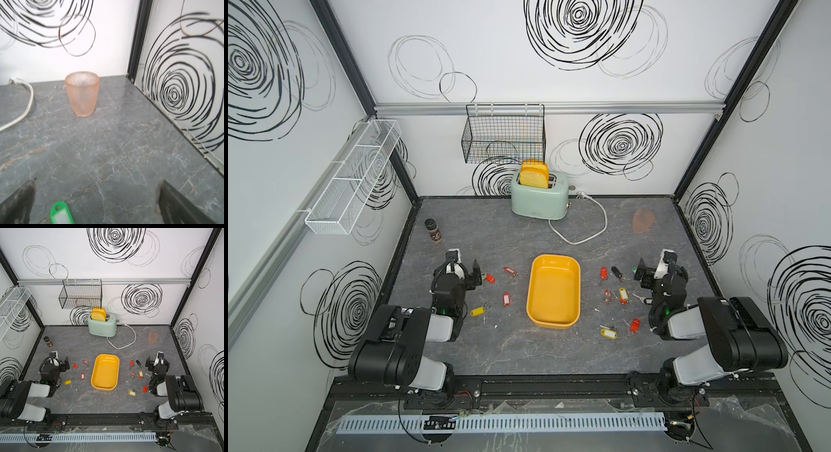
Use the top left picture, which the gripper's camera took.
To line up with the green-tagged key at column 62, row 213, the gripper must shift left.
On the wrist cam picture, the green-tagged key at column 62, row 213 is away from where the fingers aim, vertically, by 8.8 centimetres down.
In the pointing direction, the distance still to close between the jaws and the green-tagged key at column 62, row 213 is 2.4 centimetres.
